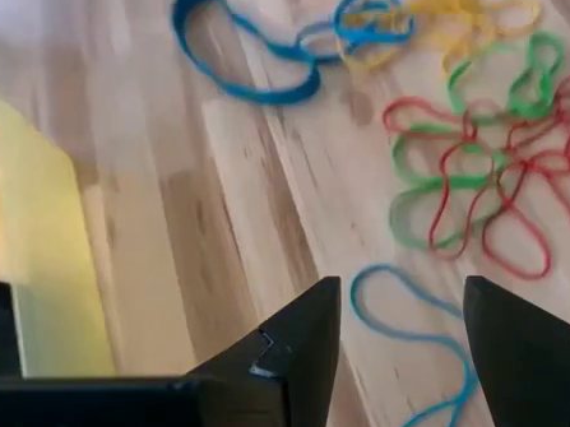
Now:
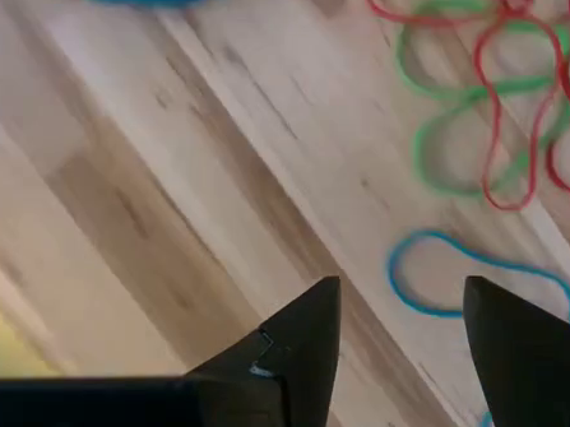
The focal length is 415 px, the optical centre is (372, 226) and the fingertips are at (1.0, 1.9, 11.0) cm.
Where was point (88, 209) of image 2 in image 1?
[175, 207]
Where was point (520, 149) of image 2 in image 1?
[462, 223]
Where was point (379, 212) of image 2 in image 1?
[357, 248]
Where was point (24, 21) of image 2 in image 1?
[191, 98]
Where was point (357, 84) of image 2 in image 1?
[365, 164]
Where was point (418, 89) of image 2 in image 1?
[401, 173]
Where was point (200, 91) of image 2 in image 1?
[270, 152]
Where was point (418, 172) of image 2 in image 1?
[390, 226]
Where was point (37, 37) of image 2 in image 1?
[193, 107]
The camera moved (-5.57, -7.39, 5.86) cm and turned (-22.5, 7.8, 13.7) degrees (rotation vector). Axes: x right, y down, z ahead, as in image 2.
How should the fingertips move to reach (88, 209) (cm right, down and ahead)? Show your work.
Same point in image 1: (175, 207)
Lens distortion: small
Without the rotation = (175, 207) rotated by (22.5, -7.8, -13.7) degrees = (60, 90)
Disparity in y = 90 − 209 = -119 px
Pixels from centre = 90 − 226 = -136 px
Depth = (focal length × move down − pixels from centre × move ahead) ÷ disparity = (415 × (-7.39) − (-136) × 5.86) ÷ (-119) = (-3066.85 − (-796.96)) ÷ (-119) = -2269.89 ÷ (-119) = 19.1 cm
Right of the camera ≈ -13.3 cm
Down from the camera ≈ -0.8 cm
From the fingertips = (right, down, depth) − fingertips = (-13.3, -0.8, 19.1) − (1.0, 1.9, 11.0) = (-14.3, -2.7, 8.1) cm
Between the fingers? no
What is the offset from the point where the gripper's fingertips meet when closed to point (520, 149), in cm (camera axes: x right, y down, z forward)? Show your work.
Same point in image 1: (462, 223)
Lens distortion: small
Without the rotation = (462, 223) rotated by (22.5, -7.8, -13.7) degrees = (386, 37)
Disparity in x = 386 − 520 = -134 px
Pixels from centre = 386 − 372 = 14 px
Depth = (focal length × move right − pixels from centre × move ahead) ÷ disparity = (415 × (-5.57) − 14 × 5.86) ÷ (-134) = (-2311.55 − 82.04) ÷ (-134) = -2393.59 ÷ (-134) = 17.9 cm
Right of the camera = (x − centre x) × depth ÷ focal length = (520 − 372) × 17.9 ÷ 415 = 6.4 cm
Down from the camera = (y − centre y) × depth ÷ focal length = (149 − 226) × 17.9 ÷ 415 = -3.3 cm
From the fingertips = (right, down, depth) − fingertips = (6.4, -3.3, 17.9) − (1.0, 1.9, 11.0) = (5.4, -5.2, 6.9) cm
Between the fingers? no
